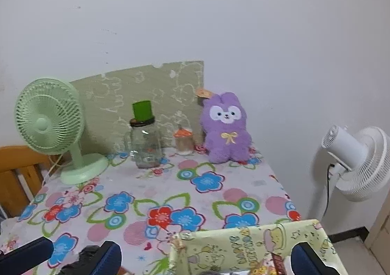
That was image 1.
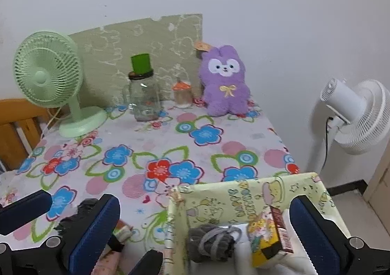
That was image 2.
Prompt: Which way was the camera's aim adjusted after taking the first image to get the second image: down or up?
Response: down

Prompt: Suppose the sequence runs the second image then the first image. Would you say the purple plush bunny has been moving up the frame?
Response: no

